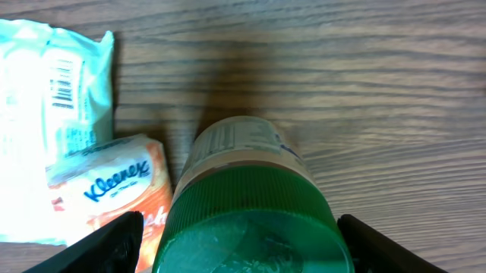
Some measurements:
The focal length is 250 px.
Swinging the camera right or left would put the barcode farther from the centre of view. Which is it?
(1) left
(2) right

2

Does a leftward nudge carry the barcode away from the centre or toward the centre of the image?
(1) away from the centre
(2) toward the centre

1

